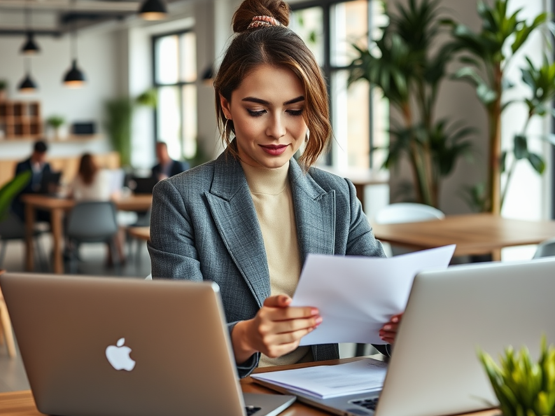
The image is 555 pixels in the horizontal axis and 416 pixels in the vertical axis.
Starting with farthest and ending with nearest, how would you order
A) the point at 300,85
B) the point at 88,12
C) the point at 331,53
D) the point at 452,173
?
1. the point at 88,12
2. the point at 331,53
3. the point at 452,173
4. the point at 300,85

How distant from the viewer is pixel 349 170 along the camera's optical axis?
31.9 feet

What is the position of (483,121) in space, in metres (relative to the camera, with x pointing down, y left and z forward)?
(-0.66, -1.58, 6.32)

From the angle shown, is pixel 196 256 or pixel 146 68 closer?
pixel 196 256

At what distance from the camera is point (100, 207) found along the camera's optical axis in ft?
23.7

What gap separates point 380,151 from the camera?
916cm

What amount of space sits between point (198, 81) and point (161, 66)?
105 inches

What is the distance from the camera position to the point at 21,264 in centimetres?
846

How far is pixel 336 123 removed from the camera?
9.75 m

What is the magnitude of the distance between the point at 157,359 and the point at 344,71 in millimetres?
8540

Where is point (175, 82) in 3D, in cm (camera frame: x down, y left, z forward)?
(-205, 165, 1341)

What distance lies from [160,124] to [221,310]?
518 inches

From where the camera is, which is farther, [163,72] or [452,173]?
[163,72]

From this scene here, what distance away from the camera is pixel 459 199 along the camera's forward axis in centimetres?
663

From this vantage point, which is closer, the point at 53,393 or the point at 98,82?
the point at 53,393

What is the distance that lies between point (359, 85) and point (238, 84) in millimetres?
7870

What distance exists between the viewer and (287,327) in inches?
51.1

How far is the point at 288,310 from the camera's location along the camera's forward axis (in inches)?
50.8

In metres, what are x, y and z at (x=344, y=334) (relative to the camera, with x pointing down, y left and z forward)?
(0.22, -0.12, 1.42)

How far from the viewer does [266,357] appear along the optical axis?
1724 millimetres

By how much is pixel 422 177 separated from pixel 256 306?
4.53 meters

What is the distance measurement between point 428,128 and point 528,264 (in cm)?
489

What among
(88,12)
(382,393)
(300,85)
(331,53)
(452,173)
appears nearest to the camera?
(382,393)
